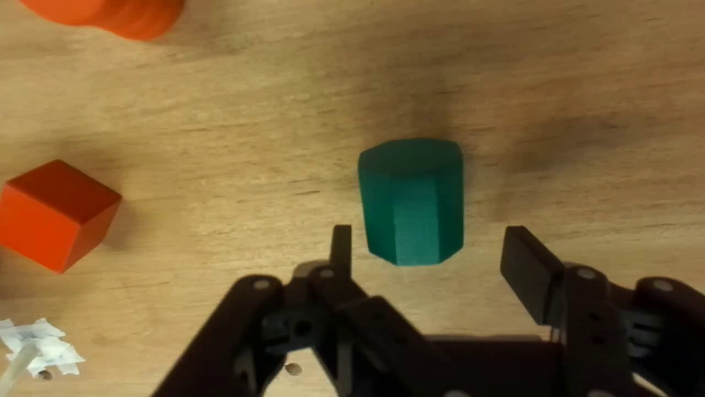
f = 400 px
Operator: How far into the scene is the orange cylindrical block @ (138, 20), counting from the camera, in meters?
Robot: approx. 0.135 m
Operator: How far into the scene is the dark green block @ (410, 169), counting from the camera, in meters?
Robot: approx. 0.138 m
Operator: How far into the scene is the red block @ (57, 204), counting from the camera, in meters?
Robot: approx. 0.167 m
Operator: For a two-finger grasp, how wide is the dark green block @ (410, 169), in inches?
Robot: approx. 1.4 in
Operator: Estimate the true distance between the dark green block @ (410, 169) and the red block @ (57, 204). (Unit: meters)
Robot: approx. 0.145 m
